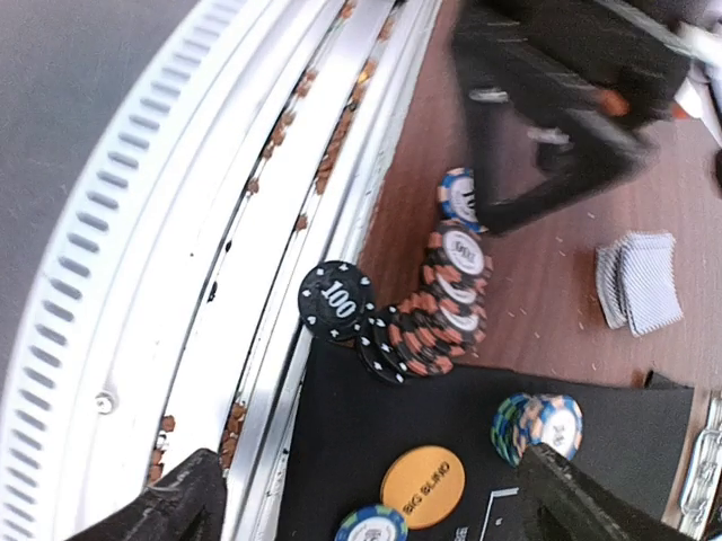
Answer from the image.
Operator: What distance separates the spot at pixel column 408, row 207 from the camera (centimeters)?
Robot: The spot at pixel column 408, row 207 sits about 20.4cm away.
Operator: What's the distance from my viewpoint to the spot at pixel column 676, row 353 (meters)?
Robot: Its depth is about 0.288m.
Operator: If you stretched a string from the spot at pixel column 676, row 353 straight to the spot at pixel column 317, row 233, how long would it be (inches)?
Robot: 14.2in or so.
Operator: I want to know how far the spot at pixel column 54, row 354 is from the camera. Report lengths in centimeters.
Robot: Roughly 13.0cm.
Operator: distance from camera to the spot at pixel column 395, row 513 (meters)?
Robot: About 0.167m.
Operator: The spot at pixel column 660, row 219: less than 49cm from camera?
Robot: Yes
